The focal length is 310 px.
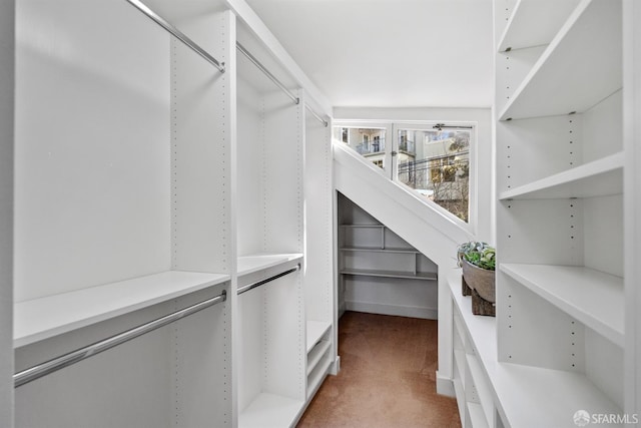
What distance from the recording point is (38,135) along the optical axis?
0.91 meters

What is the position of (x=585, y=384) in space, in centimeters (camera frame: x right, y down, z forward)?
(86, 55, 102)

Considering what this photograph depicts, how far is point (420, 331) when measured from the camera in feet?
12.2

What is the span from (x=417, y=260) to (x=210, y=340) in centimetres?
337

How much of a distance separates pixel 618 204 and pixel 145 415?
1849 mm

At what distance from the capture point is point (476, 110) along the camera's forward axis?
295 centimetres

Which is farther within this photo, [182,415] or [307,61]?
[307,61]

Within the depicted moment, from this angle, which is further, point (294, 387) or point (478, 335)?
point (294, 387)

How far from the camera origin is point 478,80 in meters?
2.30

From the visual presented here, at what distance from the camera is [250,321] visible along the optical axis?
2068 mm

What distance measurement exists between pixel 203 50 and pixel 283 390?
208 centimetres

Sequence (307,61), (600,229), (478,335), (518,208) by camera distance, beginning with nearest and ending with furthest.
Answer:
(600,229), (518,208), (478,335), (307,61)

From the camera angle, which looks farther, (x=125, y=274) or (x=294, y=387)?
(x=294, y=387)

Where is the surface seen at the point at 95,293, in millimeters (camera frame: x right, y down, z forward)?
(-706, 249, 981)

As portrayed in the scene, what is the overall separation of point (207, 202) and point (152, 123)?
0.40m

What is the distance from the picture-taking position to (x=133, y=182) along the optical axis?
48.1 inches

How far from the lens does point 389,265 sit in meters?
4.27

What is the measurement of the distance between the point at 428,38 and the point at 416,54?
0.19 metres

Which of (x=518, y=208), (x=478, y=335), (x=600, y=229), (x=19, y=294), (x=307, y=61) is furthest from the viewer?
(x=307, y=61)

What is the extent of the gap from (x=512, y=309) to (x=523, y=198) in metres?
0.42

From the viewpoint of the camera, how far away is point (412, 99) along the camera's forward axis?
2764mm

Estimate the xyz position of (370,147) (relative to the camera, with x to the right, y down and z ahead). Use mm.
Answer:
(552, -736, 3477)

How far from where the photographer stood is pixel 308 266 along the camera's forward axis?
2.87 meters
